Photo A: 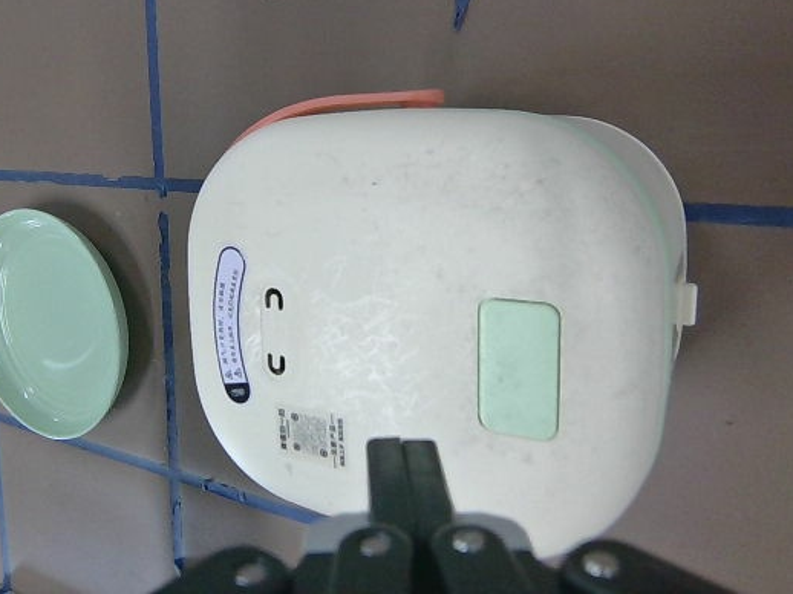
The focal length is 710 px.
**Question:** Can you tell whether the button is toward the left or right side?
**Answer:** right

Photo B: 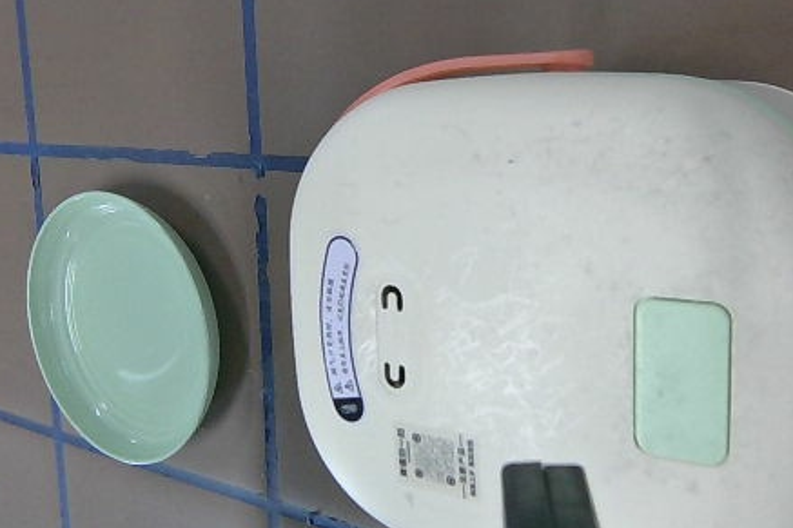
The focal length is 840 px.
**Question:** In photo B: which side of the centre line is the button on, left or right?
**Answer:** right

